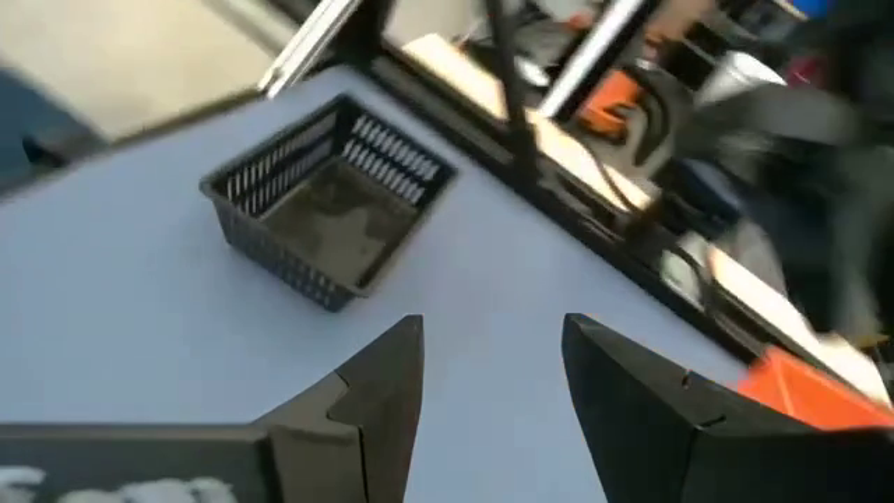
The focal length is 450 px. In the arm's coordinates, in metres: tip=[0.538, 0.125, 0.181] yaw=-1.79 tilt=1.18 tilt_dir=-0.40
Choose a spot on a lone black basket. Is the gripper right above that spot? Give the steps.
Lone black basket: pixel (328, 203)
Spot straight below the gripper: below the picture
Offset right in the picture ≈ -0.044 m
Offset up in the picture ≈ 0.206 m
Picture right, in the arm's axes = (cos(yaw), sin(yaw)) = (cos(-1.79), sin(-1.79)) = (-0.217, -0.976)
Picture up, in the arm's axes = (-sin(yaw), cos(yaw)) = (0.976, -0.217)
Move = offset right × picture right + offset up × picture up = -0.044 × (-0.217, -0.976) + 0.206 × (0.976, -0.217) = (0.211, -0.002) m
Target = tip + move = (0.538, 0.125) + (0.211, -0.002) = (0.749, 0.123) m
Distance to move = √(0.211² + (-0.002)²) = 0.211 m
Lined up (within 0.02 m)? 0.211 ≥ 0.02, so no
